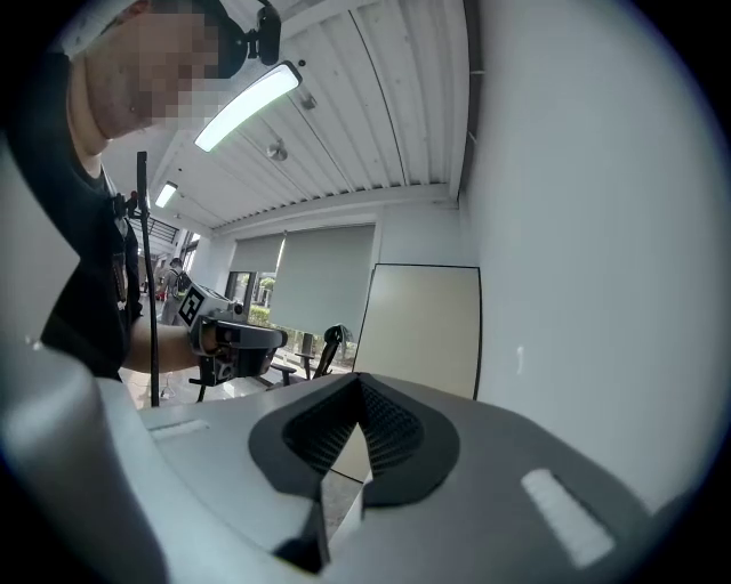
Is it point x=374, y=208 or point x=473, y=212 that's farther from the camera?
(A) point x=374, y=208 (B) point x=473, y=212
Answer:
A
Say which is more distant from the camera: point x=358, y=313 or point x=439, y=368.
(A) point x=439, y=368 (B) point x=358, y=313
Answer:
B
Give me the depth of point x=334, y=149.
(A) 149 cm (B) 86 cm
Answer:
A
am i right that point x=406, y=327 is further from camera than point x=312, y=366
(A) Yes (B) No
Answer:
B
